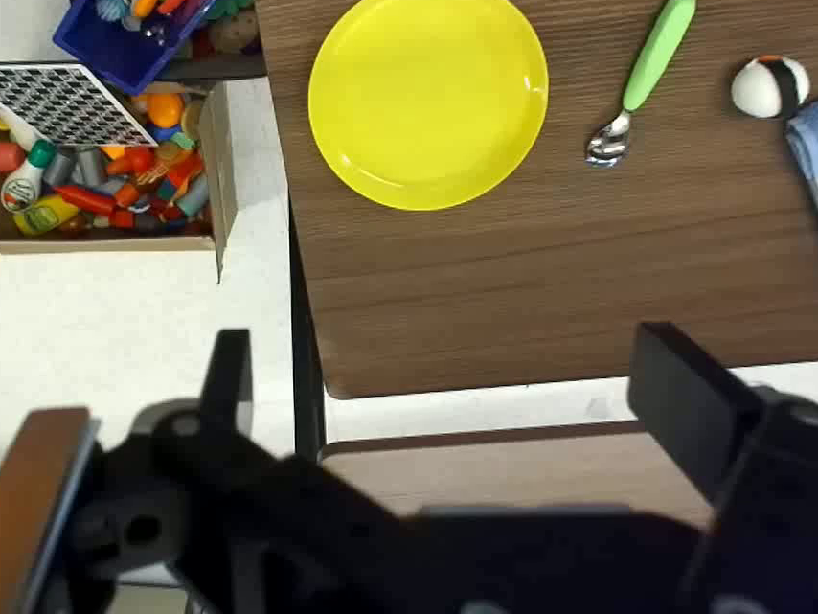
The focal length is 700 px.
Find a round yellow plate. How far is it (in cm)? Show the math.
Position in the image: (431, 71)
Opposite edges: (308, 93), (547, 93)
Size in the image = 547 - 308 = 239 px
Real size ≈ 18.7 cm
Distance = focal length × real size / size in the image = 700 × 18.7 / 239 = 54.8 cm
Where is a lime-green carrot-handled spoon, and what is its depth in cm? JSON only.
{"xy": [610, 141], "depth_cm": 56.8}
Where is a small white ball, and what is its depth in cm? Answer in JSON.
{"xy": [755, 85], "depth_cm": 52.3}
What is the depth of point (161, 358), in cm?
164.2
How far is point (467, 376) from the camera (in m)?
0.70
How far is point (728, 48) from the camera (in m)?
0.53
